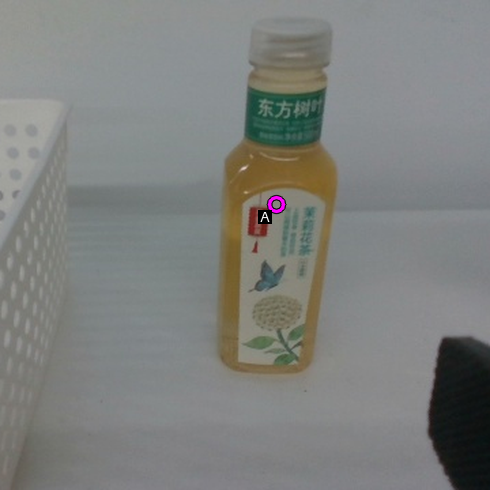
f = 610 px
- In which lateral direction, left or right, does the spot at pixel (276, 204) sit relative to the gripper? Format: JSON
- {"result": "right"}
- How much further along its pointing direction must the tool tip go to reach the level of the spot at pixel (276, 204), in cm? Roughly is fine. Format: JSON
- {"result_cm": 20}
